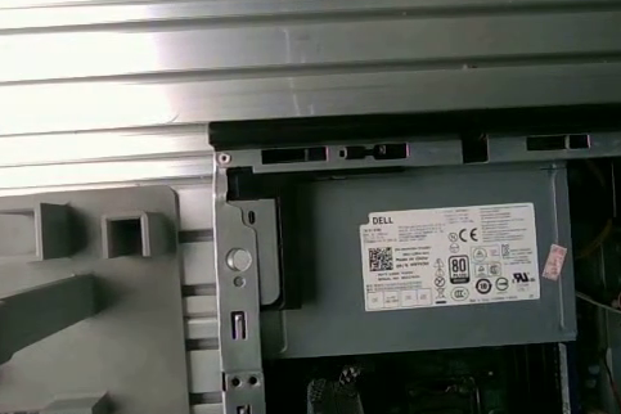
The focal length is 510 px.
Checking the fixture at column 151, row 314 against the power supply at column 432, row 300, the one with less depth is the power supply.
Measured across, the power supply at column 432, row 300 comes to 3.2 in.
